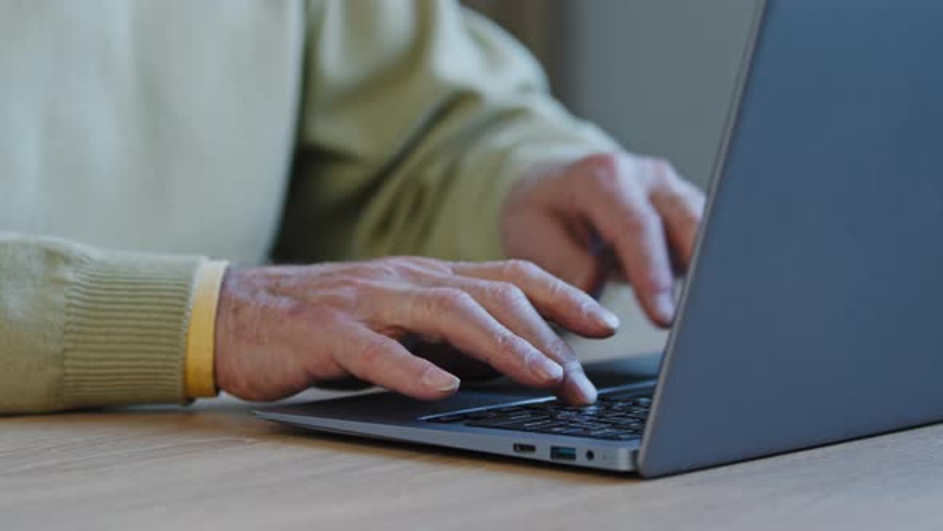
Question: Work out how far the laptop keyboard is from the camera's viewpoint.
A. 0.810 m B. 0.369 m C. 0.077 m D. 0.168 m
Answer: A

